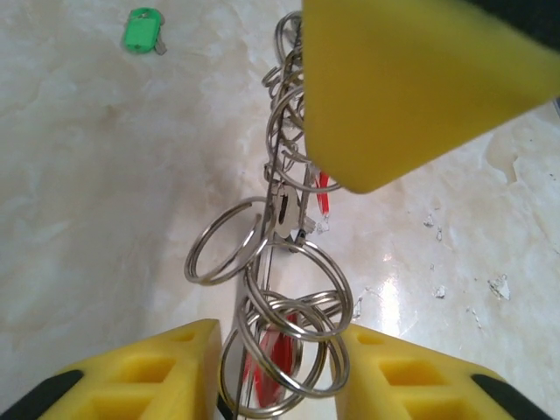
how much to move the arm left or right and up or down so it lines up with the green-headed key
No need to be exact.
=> 10 centimetres left and 8 centimetres up
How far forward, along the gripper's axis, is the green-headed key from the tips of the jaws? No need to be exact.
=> Roughly 21 centimetres
